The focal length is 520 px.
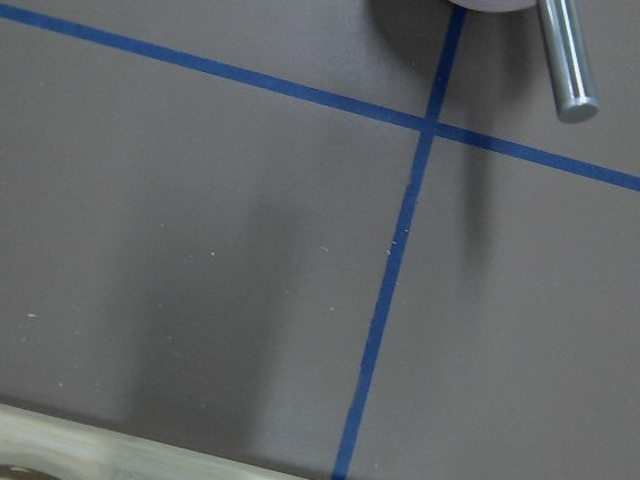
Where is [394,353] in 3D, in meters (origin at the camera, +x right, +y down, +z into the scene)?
(0.053, 0.080, 0.365)

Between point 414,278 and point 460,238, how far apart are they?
44mm

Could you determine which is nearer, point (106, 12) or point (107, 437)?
point (107, 437)

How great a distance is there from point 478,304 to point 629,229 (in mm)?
124

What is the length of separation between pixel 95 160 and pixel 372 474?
0.29m

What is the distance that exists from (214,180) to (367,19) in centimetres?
16.3

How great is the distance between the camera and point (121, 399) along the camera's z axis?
360mm

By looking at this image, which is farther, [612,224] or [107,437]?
[612,224]

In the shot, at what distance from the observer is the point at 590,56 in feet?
1.26

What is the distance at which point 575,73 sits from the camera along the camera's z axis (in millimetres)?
255

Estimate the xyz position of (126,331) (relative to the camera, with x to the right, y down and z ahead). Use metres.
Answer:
(-0.134, 0.064, 0.364)

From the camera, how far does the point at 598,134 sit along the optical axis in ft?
1.25

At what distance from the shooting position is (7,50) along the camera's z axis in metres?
0.38

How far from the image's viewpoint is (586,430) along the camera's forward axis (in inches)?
14.26

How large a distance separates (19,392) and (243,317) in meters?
0.16

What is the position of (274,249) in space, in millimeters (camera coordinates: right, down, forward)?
(-32, 7, 369)

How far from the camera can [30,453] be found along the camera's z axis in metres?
0.34

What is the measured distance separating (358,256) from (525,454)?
0.18 metres

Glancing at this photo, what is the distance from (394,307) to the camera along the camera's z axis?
14.47 inches

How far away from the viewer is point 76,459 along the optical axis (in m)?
0.34
